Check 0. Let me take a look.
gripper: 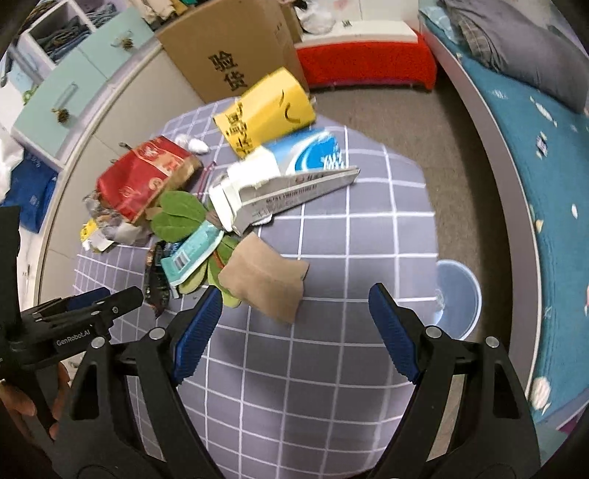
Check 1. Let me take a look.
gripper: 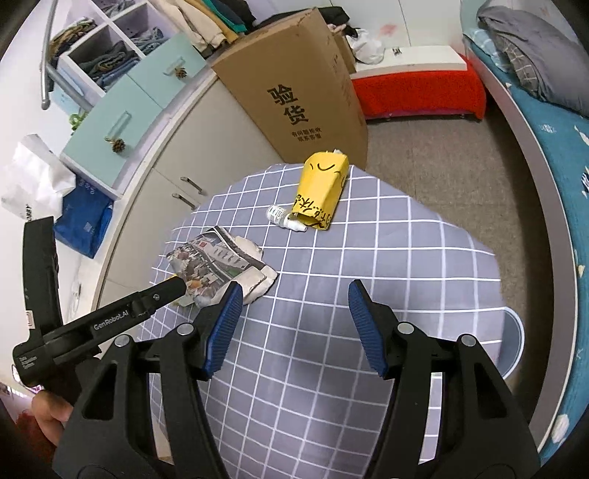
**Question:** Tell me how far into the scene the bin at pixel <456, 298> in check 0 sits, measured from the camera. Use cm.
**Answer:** 58.4 cm

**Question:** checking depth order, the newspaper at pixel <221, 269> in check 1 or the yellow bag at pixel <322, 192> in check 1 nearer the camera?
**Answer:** The yellow bag

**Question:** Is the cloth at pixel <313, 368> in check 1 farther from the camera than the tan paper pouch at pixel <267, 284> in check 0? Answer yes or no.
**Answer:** Yes

